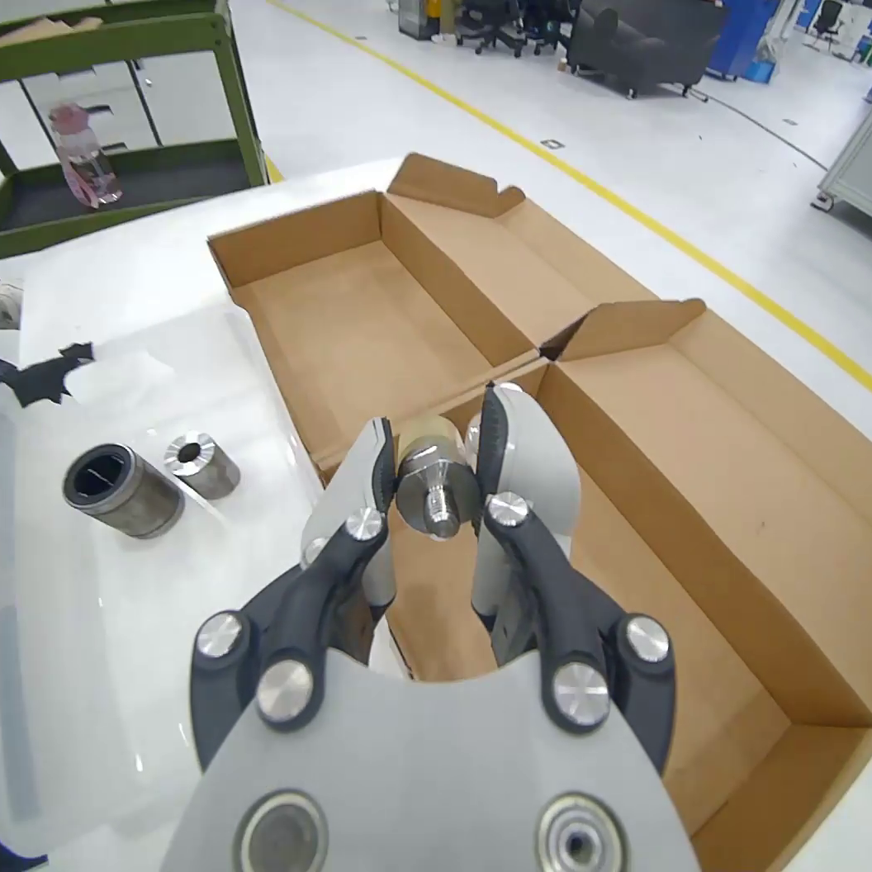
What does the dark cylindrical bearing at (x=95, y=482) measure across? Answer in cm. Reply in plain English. The dark cylindrical bearing at (x=95, y=482) has a width of 5.2 cm.
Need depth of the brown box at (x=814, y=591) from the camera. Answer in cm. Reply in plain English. The brown box at (x=814, y=591) sits 24.8 cm from the camera.
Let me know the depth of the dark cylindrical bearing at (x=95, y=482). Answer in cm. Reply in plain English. In camera coordinates, the dark cylindrical bearing at (x=95, y=482) has a depth of 28.3 cm.
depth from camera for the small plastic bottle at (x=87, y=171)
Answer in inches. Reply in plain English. The distance from the camera to the small plastic bottle at (x=87, y=171) is 34.0 in.
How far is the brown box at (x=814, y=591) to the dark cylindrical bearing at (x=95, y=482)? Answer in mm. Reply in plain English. The distance from the brown box at (x=814, y=591) to the dark cylindrical bearing at (x=95, y=482) is 516 mm.
